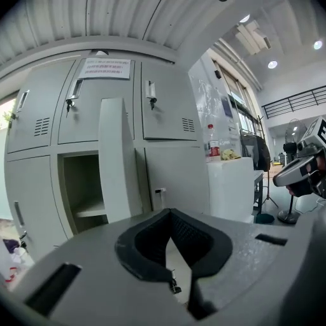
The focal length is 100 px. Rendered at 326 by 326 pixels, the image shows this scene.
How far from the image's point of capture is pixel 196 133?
0.433 meters

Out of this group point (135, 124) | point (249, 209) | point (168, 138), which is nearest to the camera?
point (135, 124)

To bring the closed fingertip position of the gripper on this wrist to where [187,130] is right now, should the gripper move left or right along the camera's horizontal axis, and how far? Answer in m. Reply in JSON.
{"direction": "right", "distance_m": 0.095}

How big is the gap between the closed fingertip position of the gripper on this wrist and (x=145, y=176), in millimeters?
230

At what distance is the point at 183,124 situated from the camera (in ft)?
1.317

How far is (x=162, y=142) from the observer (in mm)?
361

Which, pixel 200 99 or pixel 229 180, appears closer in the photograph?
pixel 229 180

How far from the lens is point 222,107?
698mm

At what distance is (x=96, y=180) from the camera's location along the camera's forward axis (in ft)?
1.429

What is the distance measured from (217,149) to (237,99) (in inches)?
139.18

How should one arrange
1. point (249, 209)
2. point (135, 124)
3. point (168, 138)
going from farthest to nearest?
point (249, 209)
point (168, 138)
point (135, 124)

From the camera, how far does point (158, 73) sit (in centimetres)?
37.0

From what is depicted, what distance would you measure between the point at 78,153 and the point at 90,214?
0.218 m

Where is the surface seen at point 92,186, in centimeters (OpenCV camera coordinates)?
(-35.3, 11.6, 42.2)

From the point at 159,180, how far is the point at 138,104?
303 mm

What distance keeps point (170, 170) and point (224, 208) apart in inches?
14.24

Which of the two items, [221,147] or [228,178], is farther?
[221,147]

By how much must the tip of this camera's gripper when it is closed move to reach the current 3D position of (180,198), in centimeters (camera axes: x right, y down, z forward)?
(5.8, 9.2, 26.4)

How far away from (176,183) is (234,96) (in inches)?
145.11

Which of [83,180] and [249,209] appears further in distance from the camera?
[249,209]

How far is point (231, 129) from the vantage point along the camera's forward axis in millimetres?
1355

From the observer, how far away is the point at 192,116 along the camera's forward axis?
43.2cm

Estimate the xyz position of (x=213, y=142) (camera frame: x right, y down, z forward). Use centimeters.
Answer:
(28.7, -11.6, 50.8)

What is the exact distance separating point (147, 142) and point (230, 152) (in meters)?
0.561

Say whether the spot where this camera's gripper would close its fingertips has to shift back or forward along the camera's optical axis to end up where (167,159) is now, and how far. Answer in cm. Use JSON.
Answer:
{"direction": "forward", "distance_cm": 25.1}

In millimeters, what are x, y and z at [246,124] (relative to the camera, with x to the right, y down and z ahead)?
(2775, -1303, 2465)

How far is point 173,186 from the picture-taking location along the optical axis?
0.363 metres
